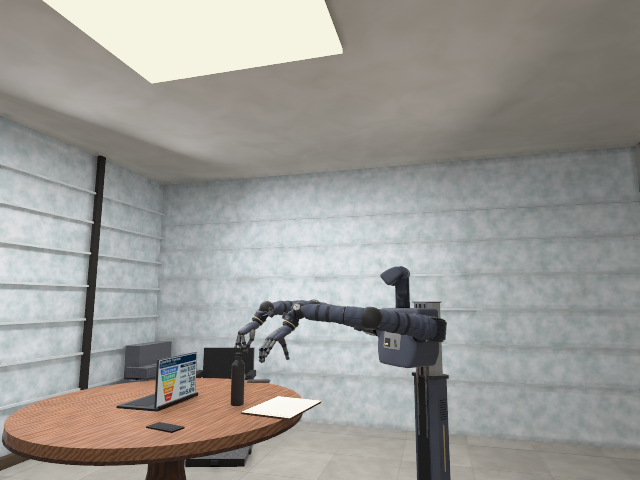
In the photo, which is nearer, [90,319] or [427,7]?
[427,7]

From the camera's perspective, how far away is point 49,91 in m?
2.979

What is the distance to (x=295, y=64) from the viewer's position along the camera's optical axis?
263.3 cm

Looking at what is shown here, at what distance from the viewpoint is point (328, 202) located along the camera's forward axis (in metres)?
4.749

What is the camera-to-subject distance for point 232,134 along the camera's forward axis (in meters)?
3.741

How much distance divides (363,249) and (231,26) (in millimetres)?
2820

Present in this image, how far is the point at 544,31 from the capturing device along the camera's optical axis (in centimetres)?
230.6

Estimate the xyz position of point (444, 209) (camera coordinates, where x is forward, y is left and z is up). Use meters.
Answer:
(4.380, -1.302, 0.319)

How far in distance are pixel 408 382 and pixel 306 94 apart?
2.955m

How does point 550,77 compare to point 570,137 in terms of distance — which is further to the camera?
point 570,137

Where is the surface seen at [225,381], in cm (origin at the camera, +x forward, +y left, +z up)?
(278.7, 62.9, -94.1)

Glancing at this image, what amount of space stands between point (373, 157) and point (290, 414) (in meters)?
2.994

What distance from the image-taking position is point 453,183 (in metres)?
4.407

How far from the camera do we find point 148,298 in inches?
197.38

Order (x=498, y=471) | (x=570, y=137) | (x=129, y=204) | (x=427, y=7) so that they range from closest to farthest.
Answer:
(x=427, y=7)
(x=498, y=471)
(x=570, y=137)
(x=129, y=204)

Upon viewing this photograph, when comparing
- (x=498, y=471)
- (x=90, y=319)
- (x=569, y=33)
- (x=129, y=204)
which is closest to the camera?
(x=569, y=33)

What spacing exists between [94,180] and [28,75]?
1630mm

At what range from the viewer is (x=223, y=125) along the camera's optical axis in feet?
11.647

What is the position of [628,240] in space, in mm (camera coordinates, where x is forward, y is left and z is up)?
(3907, -2878, -5)

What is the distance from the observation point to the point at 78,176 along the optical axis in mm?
4088

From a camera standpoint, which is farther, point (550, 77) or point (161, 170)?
point (161, 170)

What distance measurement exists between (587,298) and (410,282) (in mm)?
1631

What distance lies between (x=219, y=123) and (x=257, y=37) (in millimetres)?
1316
